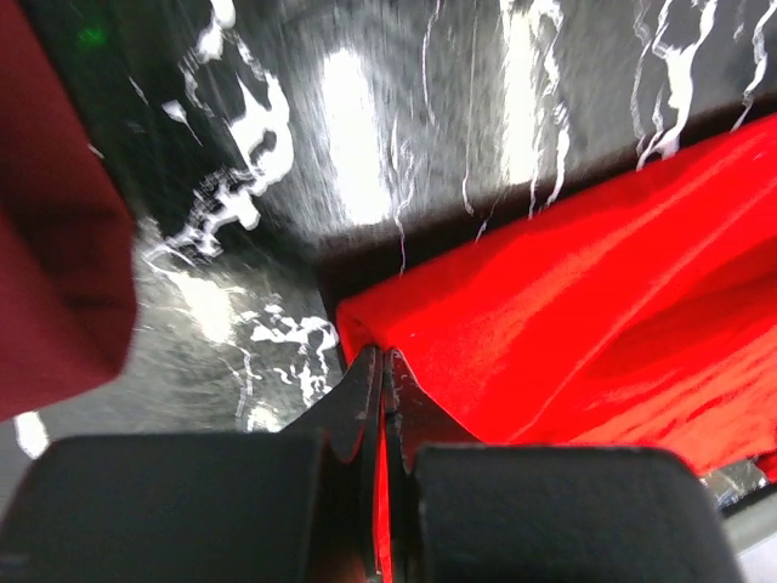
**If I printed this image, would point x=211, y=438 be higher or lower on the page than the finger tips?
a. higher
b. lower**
b

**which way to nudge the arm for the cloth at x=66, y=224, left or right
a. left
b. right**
a

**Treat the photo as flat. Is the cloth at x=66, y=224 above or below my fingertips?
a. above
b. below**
a

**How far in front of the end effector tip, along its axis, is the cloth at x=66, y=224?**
0.6 centimetres

